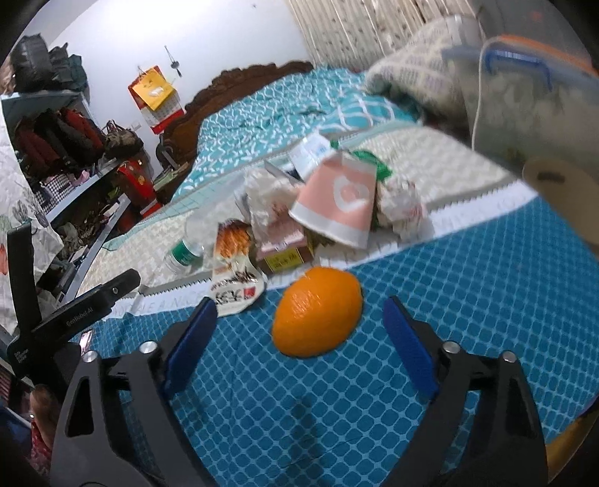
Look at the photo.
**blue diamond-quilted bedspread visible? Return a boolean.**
True

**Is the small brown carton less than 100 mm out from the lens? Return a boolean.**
False

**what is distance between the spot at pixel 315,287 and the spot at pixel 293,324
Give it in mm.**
36

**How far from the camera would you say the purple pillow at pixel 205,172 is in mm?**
Not in view.

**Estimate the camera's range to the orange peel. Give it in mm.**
173

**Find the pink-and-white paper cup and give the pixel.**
339,202

